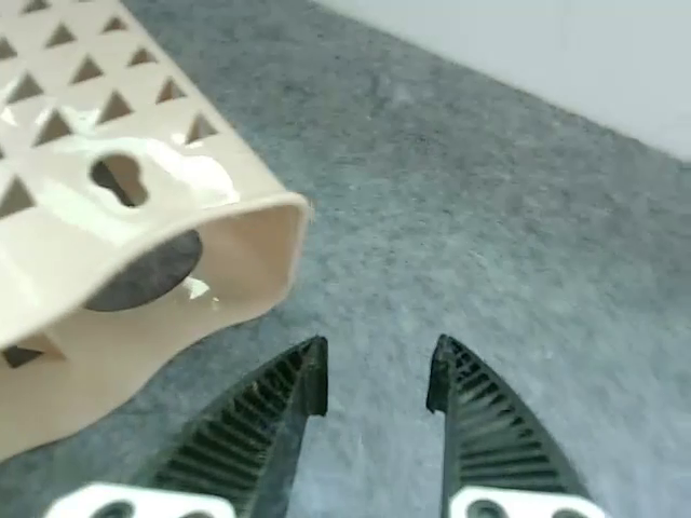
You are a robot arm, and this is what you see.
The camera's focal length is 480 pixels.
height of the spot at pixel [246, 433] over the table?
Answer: approximately 0.078 m
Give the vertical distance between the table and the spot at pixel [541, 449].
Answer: approximately 0.094 m
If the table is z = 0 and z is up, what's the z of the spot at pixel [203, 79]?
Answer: approximately 0.000 m
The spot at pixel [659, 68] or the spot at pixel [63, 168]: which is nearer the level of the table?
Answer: the spot at pixel [659, 68]
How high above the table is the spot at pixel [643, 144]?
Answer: approximately 0.000 m
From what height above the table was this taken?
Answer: approximately 0.176 m
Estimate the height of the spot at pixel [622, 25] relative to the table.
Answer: approximately 0.053 m
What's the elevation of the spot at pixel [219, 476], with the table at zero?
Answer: approximately 0.085 m
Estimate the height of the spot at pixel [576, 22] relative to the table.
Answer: approximately 0.045 m
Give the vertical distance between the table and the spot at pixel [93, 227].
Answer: approximately 0.074 m
